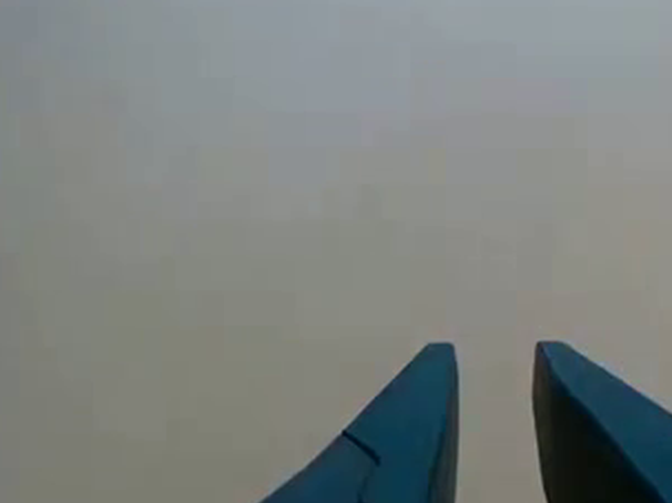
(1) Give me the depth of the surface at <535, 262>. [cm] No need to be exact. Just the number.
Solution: 26
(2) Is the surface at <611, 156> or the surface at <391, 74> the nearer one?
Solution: surface at <611, 156>
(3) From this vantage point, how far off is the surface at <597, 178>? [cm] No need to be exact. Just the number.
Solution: 26
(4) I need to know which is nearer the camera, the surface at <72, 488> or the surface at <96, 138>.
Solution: surface at <72, 488>
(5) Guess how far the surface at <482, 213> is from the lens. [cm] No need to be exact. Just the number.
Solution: 28
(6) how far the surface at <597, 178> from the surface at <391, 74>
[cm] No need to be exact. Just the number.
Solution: 10
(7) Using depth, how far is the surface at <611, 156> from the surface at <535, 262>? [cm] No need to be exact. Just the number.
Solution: 5
